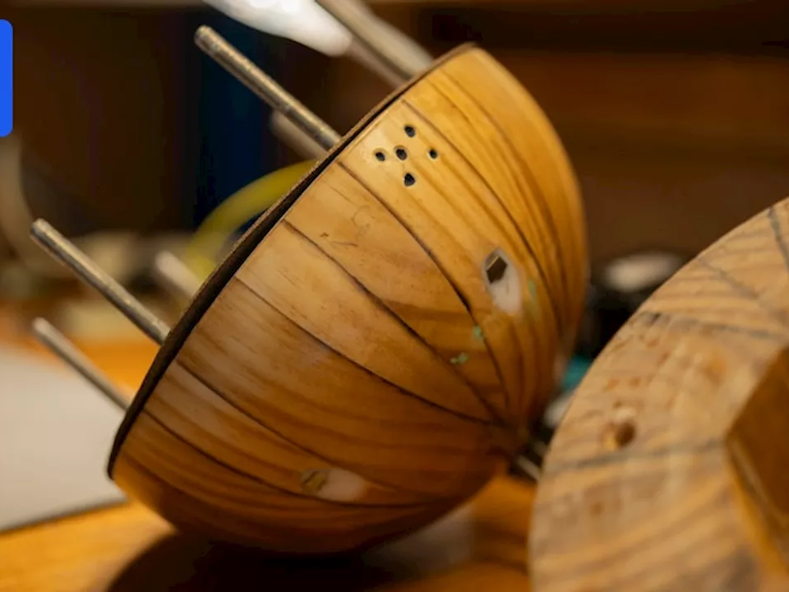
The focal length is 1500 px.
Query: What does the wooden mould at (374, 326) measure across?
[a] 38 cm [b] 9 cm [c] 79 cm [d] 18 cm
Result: d
